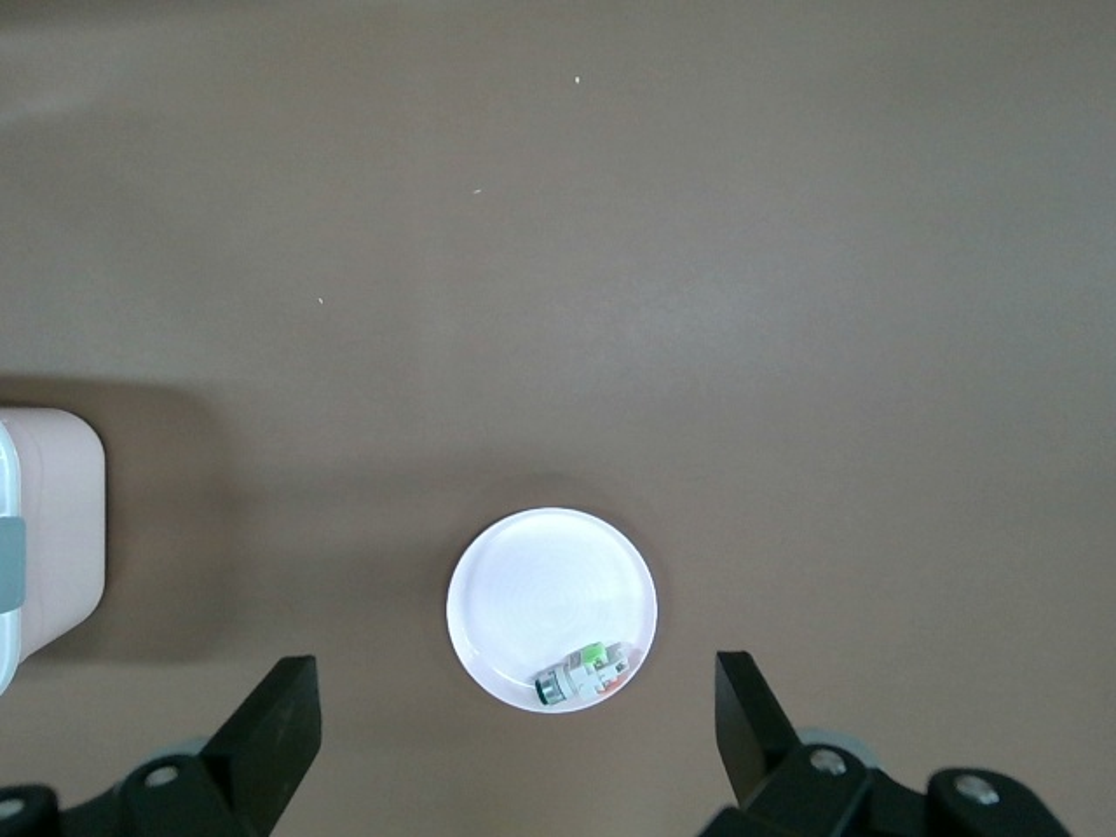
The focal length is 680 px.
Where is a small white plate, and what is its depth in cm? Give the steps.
Position in the image: (551, 583)
Edges: (479, 683), (625, 538)
Apparent span = √((625 - 479)² + (683 - 538)²) = 206 px
Actual span ≈ 18.2 cm
Distance from the camera = focal length · actual span / apparent span = 680 · 18.2 / 206 = 60.1 cm
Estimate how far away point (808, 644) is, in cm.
60.9
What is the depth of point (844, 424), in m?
0.597
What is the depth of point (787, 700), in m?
0.612
